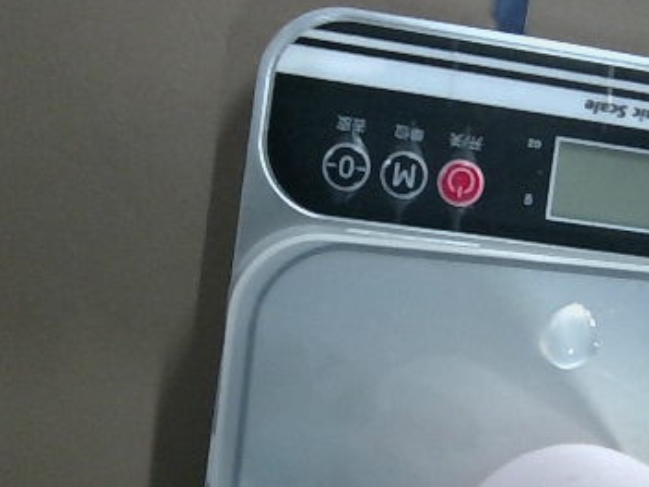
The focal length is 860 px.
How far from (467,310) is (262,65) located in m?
0.077

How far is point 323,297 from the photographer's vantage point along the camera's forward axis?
0.651 feet

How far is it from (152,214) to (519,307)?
0.098 metres

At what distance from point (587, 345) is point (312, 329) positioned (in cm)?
6.6

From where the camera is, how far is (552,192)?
0.215m

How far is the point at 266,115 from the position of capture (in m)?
0.209

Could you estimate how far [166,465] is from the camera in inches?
9.11

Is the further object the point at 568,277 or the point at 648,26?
the point at 648,26

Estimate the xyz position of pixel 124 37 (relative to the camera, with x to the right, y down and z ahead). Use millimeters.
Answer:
(-52, -53, 227)

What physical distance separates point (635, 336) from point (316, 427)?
80 mm

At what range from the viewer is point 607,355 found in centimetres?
20.5

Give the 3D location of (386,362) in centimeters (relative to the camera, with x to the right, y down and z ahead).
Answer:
(1.4, 2.8, 20.0)

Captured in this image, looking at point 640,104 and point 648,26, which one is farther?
point 648,26

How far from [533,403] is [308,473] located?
0.056m

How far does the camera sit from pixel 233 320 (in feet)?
0.644

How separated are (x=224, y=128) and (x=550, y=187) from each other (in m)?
0.087

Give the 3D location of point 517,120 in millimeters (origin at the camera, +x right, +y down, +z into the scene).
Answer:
(49, -31, 214)

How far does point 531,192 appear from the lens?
0.215 m

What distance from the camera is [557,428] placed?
0.671ft

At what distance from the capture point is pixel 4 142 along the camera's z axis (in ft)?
0.740

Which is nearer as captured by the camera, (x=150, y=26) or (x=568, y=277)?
(x=568, y=277)
